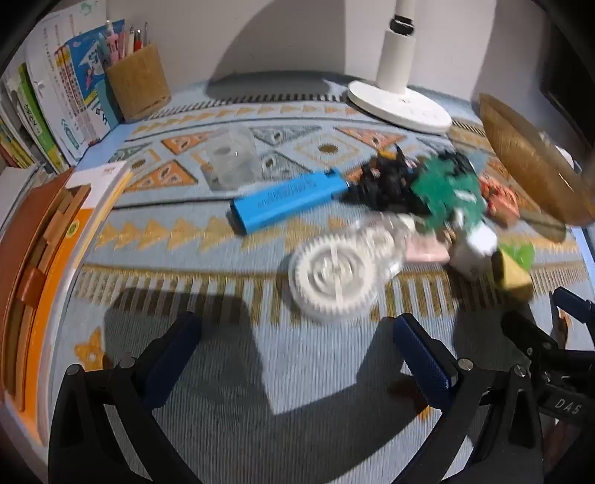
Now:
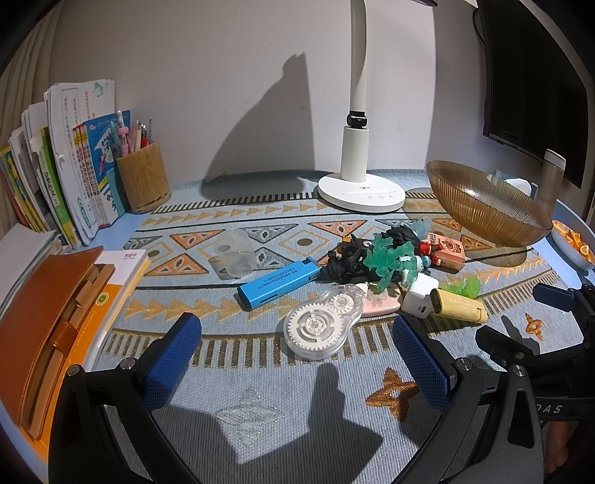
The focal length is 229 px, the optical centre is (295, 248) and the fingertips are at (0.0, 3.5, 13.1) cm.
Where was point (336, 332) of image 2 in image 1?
[365, 286]
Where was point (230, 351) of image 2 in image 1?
[212, 297]
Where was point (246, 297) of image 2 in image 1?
[241, 217]
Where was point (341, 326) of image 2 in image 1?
[374, 277]
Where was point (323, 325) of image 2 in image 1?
[347, 274]
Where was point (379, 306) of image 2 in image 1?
[424, 254]
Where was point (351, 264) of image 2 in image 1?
[392, 186]
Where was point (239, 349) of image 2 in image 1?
[224, 294]
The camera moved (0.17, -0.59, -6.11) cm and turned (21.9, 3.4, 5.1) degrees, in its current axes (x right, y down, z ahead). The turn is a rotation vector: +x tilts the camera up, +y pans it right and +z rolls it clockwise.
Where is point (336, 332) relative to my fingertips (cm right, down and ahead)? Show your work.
Same point in image 1: (365, 286)
Lens distortion: too large to triangulate
Depth ≈ 15.3 cm
Right of the camera ≈ 2.9 cm
Down from the camera ≈ 6.0 cm
From the fingertips = (right, down, depth) - fingertips = (2.9, 6.0, 15.3) - (0.0, 3.5, 13.1) = (2.9, 2.5, 2.2) cm
Would the fingertips close on that exact spot? no
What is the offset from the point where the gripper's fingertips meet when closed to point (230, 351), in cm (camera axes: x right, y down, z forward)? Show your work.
Same point in image 1: (212, 297)
Lens distortion: too large to triangulate
Depth ≈ 15.8 cm
Right of the camera ≈ -4.9 cm
Down from the camera ≈ 7.9 cm
From the fingertips = (right, down, depth) - fingertips = (-4.9, 7.9, 15.8) - (0.0, 3.5, 13.1) = (-4.9, 4.4, 2.7) cm
Would the fingertips close on that exact spot? no
